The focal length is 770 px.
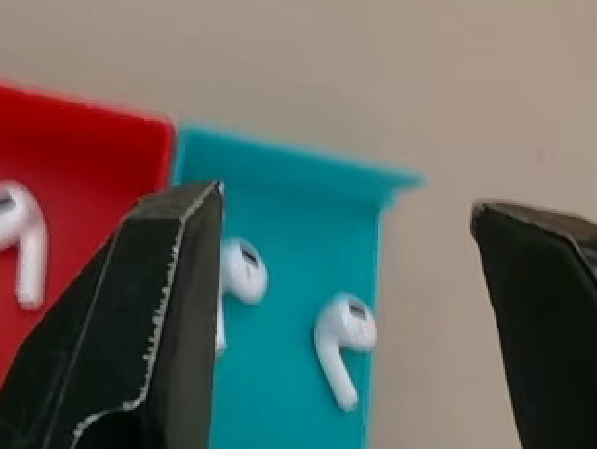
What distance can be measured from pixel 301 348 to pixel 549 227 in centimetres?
14.9

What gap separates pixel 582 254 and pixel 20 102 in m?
0.147

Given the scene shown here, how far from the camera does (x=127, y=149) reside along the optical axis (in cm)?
20.1

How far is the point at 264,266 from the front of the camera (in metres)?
0.219

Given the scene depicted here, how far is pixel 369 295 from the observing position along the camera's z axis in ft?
0.761

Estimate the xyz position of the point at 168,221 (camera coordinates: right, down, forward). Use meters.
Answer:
(-0.013, 0.000, 0.079)

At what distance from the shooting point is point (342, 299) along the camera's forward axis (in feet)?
0.732

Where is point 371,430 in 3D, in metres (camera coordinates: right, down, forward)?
(0.021, 0.059, 0.227)

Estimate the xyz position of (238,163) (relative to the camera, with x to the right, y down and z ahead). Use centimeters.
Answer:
(-1.6, -1.7, 21.1)

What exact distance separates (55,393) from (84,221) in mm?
148

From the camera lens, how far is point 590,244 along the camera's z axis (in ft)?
0.247

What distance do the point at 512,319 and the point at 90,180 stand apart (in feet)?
0.472

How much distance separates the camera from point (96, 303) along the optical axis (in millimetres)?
70

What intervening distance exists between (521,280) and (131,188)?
143mm

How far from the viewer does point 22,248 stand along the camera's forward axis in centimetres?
19.6

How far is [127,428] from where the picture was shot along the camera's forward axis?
0.205ft

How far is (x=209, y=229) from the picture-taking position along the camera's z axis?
0.089 metres
